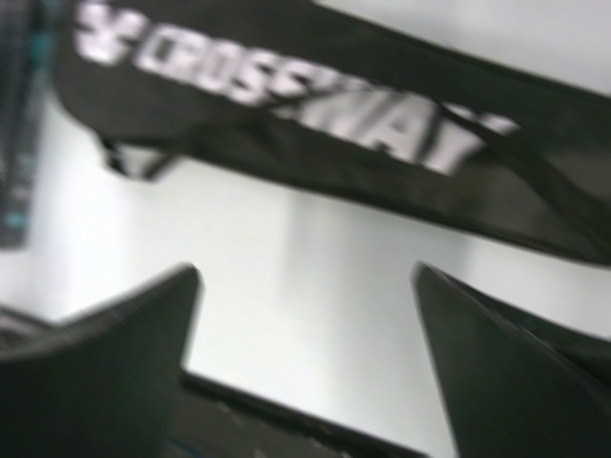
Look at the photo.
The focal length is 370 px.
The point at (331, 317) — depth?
13.0 inches
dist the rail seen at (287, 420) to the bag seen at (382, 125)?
10.9 inches
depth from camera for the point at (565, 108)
9.5 inches
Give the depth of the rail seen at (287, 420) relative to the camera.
13.6 inches
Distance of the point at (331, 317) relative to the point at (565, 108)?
9.3 inches
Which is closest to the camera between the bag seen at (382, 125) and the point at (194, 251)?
the bag seen at (382, 125)
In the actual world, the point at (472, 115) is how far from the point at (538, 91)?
1.8 inches
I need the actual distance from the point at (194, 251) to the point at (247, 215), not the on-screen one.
3.1 inches
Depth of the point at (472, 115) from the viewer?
10.2 inches
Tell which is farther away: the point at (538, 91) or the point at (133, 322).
the point at (538, 91)
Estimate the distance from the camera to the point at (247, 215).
14.7 inches
